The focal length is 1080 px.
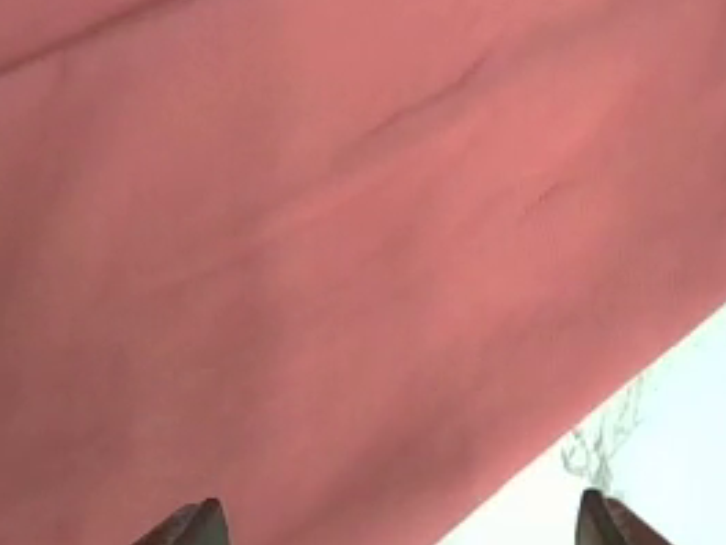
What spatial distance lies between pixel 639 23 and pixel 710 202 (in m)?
0.046

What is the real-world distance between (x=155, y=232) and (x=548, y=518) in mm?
105

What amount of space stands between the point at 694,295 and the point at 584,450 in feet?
0.160

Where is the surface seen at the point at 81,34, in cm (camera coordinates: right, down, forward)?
(-5.1, -4.2, 20.2)

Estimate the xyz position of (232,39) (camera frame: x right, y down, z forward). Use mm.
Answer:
(-25, -44, 213)

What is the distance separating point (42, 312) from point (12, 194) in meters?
0.021

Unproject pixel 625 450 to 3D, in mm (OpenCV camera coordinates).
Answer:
(61, 41, 244)

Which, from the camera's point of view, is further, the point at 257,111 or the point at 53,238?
the point at 257,111

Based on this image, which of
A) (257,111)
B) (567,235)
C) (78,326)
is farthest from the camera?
(567,235)

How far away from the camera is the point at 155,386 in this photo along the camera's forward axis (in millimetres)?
198

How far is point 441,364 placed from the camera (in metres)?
0.223

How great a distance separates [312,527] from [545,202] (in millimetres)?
89

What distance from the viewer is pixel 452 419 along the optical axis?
0.729 feet

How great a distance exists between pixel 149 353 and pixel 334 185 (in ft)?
0.166

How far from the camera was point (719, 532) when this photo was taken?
0.834 feet

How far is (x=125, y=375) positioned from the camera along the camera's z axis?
0.196m

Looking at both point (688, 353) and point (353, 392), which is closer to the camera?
point (353, 392)

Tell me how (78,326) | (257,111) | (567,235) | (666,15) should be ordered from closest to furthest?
(78,326) < (257,111) < (567,235) < (666,15)

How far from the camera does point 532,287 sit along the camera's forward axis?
9.28 inches

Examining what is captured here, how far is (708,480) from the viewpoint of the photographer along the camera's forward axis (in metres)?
0.254

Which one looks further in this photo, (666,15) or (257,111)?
(666,15)

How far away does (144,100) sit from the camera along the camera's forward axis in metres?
0.204

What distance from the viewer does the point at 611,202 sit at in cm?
24.9
